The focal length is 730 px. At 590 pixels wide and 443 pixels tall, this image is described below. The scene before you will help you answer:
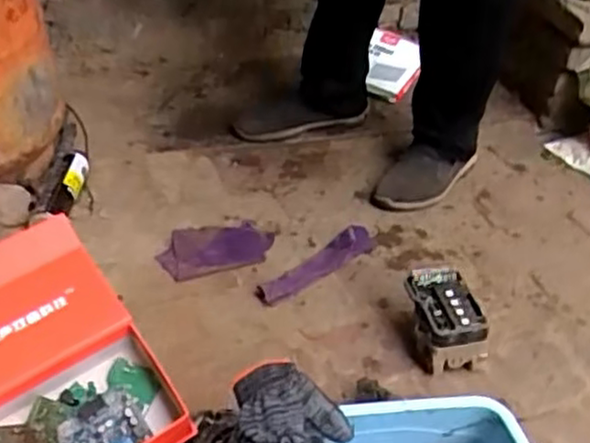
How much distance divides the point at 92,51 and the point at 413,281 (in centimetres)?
94.7

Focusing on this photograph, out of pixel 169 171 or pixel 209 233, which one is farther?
pixel 169 171

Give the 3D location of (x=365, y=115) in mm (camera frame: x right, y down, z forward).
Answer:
(137, -207, 1435)

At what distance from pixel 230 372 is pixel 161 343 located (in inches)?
4.15

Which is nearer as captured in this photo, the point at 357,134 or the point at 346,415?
the point at 346,415

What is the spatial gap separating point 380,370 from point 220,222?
1.258 ft

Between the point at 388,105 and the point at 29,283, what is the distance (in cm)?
83.8

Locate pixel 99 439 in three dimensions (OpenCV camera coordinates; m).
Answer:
(-0.216, 0.240, 0.802)

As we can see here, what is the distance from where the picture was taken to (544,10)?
128.5 cm

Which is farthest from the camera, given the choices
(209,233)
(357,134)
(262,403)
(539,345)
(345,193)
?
(357,134)

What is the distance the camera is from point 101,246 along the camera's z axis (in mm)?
1134

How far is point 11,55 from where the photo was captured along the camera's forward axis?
109.3 centimetres

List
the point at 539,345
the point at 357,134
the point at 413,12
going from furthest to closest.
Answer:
the point at 413,12 → the point at 357,134 → the point at 539,345

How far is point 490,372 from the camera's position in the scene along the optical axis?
994 mm

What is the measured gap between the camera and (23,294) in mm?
909

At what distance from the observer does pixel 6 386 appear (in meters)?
0.837

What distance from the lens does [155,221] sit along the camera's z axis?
1.237 meters

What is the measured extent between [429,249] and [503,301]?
153mm

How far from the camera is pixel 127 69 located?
1.580m

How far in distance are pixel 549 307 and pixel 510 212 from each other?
21.3 centimetres

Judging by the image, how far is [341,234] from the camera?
3.880 feet

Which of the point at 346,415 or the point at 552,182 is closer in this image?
the point at 346,415

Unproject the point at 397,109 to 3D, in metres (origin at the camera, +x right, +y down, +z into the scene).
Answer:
(0.210, -0.230, 1.505)
